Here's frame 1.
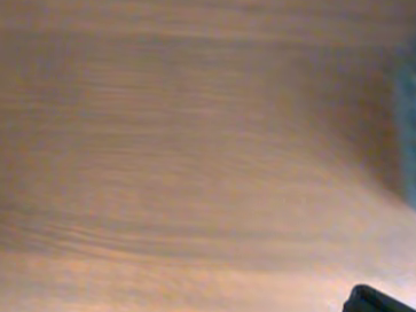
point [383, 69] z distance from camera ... 482mm.
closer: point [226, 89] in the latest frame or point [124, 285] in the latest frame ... Point [124, 285] in the latest frame.
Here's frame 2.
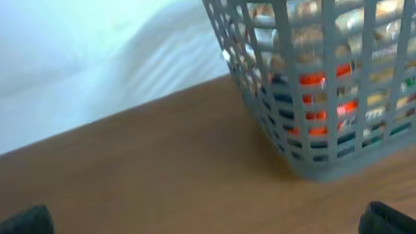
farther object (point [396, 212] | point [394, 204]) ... Point [394, 204].
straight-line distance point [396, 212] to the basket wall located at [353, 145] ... 282mm.
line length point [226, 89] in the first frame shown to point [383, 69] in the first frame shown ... 192mm.
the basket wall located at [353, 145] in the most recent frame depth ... 340mm.
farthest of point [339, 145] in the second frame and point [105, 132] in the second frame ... Point [105, 132] in the second frame.
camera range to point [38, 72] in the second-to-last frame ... 447mm.
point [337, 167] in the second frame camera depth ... 368mm.
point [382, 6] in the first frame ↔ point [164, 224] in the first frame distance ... 384mm.
